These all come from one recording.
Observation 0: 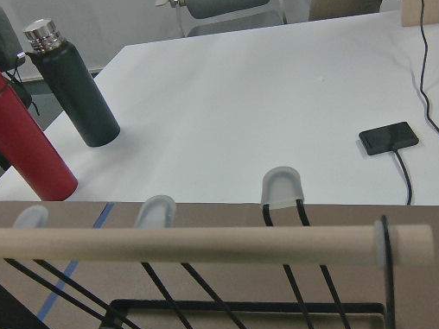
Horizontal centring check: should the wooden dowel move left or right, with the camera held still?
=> left
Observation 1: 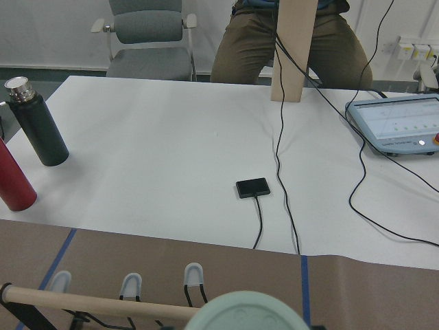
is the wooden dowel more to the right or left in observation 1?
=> left
